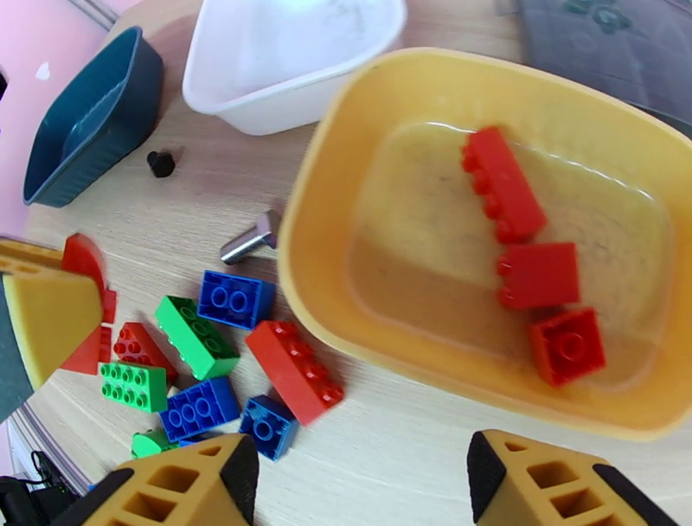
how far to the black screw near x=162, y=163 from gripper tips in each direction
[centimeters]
Move the gripper 17.2 cm to the left, 4.4 cm up and 22.8 cm forward.
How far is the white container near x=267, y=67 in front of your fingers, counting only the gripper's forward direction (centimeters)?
About 26.7 cm, forward only.
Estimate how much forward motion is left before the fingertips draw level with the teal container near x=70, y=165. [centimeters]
22.9 cm from the fingertips.
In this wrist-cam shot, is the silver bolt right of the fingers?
No
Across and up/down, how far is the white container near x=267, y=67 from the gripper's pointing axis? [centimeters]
The alignment correction needed for the white container near x=267, y=67 in gripper coordinates is 8.0 cm to the left and 11.9 cm up.
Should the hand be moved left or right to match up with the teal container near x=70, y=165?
That's left.
